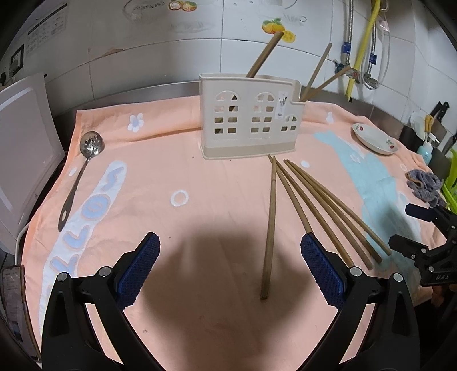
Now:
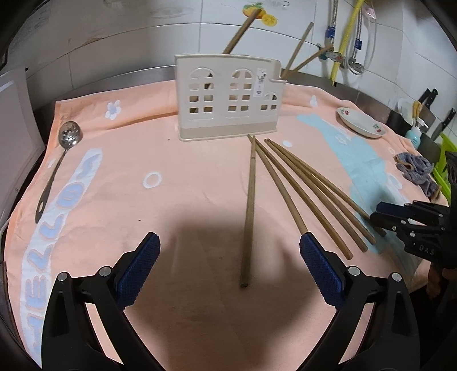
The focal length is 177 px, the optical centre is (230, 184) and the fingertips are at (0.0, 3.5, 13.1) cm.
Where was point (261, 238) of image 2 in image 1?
[280, 256]
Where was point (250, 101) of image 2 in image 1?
[272, 123]
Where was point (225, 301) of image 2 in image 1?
[248, 312]
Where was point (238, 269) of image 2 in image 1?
[259, 284]
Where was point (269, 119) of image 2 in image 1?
[288, 139]
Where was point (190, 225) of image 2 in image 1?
[215, 242]
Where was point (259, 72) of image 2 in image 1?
[280, 95]
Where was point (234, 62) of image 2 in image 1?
[258, 86]
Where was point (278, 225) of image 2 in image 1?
[295, 245]
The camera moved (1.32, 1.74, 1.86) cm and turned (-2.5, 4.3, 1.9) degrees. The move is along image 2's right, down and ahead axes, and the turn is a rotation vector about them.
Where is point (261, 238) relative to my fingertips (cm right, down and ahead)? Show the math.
In image 1: (280, 256)
Lens distortion: small
With the camera's turn undone = (280, 256) rotated by (2.5, -4.3, -1.9) degrees = (267, 245)
Shift in y = 245 - 238 = 7 px, too small to triangulate
Estimated depth ≈ 16.4 cm
Right of the camera ≈ 3.0 cm
Down from the camera ≈ 5.2 cm
Offset = (right, down, depth) - fingertips = (3.0, 5.2, 16.4) - (0.0, 3.5, 13.1) = (3.0, 1.7, 3.3) cm
Would the fingertips close on that exact spot? no
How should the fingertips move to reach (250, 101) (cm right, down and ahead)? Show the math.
In image 1: (272, 123)
Lens distortion: too large to triangulate
Estimated depth ≈ 26.8 cm
Right of the camera ≈ 3.4 cm
Down from the camera ≈ -13.9 cm
Offset = (right, down, depth) - fingertips = (3.4, -13.9, 26.8) - (0.0, 3.5, 13.1) = (3.4, -17.4, 13.7) cm
Would the fingertips close on that exact spot? no
